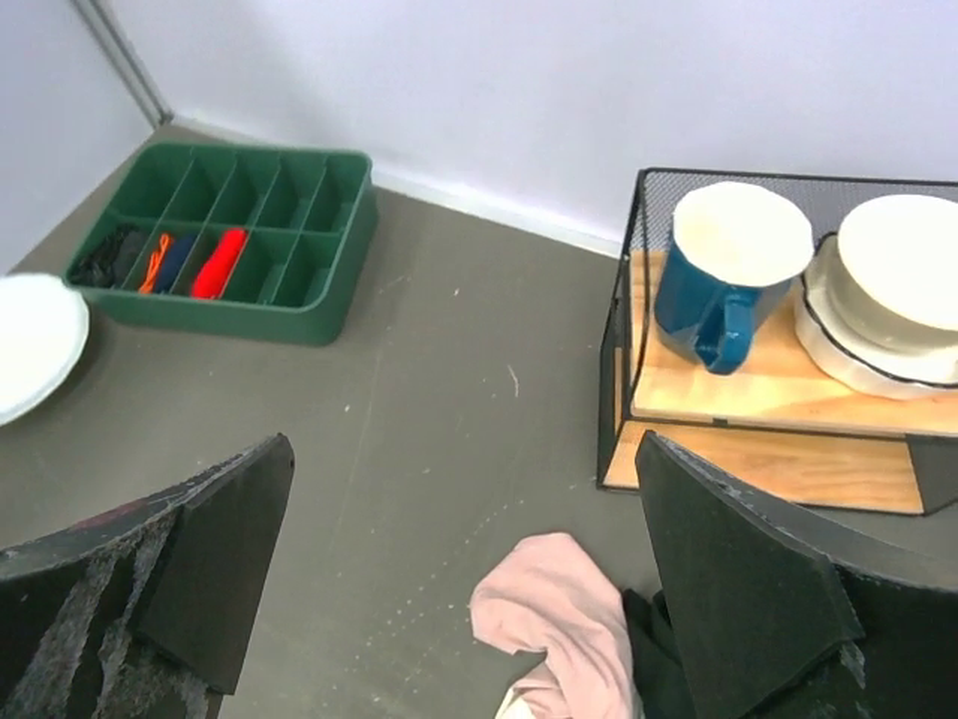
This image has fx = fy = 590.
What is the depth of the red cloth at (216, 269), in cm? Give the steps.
Actual size ~ 9.0 cm
Edge pixels: (203, 297), (237, 228)
Size in the image = sqrt((237 - 203)**2 + (297 - 228)**2) = 77 px
Depth = focal length * actual size / size in the image = 590 * 9.0 / 77 = 69.0 cm
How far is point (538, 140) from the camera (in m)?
0.656
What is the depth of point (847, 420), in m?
0.411
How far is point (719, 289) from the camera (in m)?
0.343
